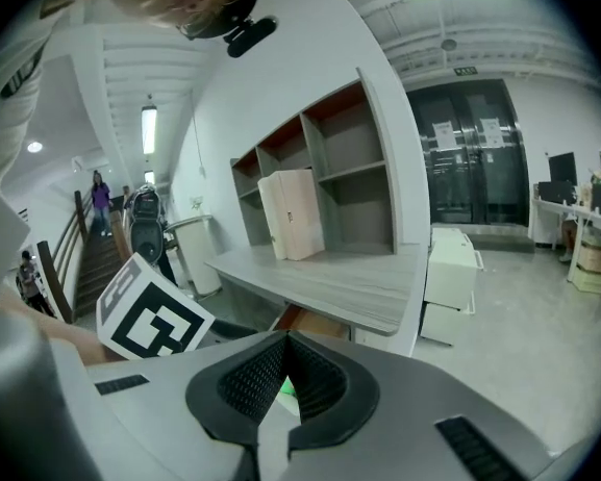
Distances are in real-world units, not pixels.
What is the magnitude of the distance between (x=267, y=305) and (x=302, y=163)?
96.4 cm

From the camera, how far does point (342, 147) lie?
58.5 centimetres

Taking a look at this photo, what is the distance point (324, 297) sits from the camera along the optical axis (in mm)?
311

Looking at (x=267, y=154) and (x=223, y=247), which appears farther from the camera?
(x=223, y=247)

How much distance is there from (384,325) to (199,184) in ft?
7.36

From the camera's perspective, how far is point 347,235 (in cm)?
68.4

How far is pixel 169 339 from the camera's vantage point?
0.264 feet

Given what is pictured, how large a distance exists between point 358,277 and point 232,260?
63.0cm

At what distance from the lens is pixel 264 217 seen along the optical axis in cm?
104.7

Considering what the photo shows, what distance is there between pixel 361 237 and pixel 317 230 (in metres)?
0.20

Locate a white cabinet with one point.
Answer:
(451,272)

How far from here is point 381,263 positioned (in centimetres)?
41.1

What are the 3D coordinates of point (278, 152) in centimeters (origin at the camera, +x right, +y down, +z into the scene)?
(-11.5, -48.1, 79.8)

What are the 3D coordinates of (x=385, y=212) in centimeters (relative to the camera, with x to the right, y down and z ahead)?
(32.2, -10.7, 55.5)

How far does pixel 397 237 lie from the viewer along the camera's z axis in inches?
17.24

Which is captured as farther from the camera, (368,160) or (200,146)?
(200,146)

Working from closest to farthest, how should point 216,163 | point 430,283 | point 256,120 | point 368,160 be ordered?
point 368,160 → point 430,283 → point 256,120 → point 216,163

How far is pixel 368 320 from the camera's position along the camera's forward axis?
0.22 metres
